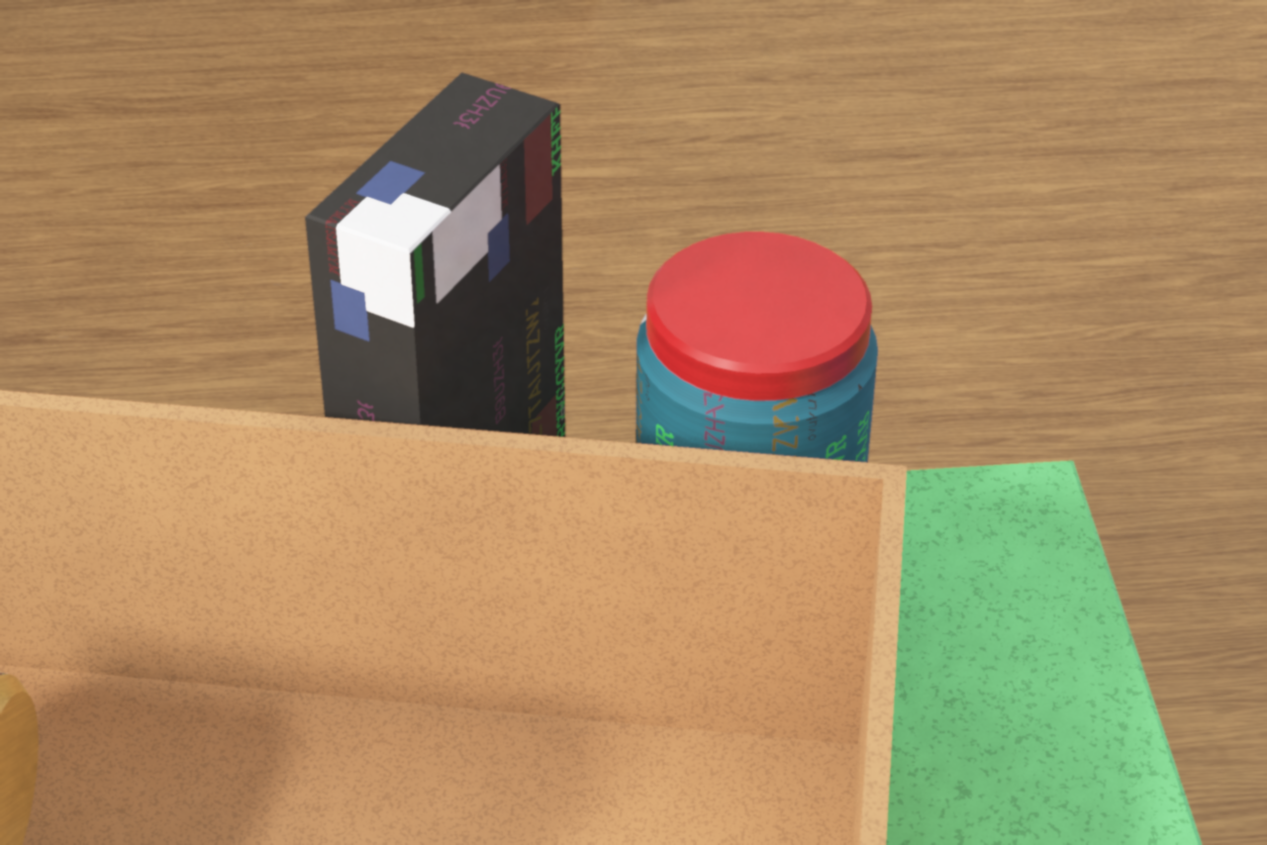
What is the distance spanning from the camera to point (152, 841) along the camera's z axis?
2.572ft

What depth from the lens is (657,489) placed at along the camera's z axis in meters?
0.75

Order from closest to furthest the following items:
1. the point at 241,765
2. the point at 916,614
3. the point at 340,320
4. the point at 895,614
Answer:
the point at 895,614 < the point at 340,320 < the point at 241,765 < the point at 916,614

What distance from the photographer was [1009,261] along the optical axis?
6.634 feet

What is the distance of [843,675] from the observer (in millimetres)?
795

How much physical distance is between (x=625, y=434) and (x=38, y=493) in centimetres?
109.2

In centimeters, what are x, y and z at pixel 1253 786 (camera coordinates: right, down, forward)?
(39.7, 23.3, 161.1)

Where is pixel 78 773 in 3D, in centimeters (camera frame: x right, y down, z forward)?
(-17.7, 11.2, 80.5)

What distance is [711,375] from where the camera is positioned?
77.8cm

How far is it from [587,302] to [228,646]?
117.5 cm

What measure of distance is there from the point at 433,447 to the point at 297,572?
0.07 metres

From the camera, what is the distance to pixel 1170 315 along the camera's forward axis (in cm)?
197.2

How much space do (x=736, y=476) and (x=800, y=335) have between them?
0.06m

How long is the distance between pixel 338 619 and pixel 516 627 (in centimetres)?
5.8

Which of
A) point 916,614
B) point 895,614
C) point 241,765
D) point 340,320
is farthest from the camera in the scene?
point 916,614

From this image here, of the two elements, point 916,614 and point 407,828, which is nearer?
point 407,828

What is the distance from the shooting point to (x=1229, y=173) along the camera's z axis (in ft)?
6.94

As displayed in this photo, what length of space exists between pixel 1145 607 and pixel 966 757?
3.107ft

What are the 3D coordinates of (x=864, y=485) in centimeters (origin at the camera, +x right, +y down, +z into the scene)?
(6.8, 1.9, 74.1)

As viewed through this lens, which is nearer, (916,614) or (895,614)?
(895,614)

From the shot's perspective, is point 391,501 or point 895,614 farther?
point 391,501

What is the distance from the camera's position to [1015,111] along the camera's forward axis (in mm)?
2182

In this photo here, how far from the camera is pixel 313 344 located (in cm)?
193.8
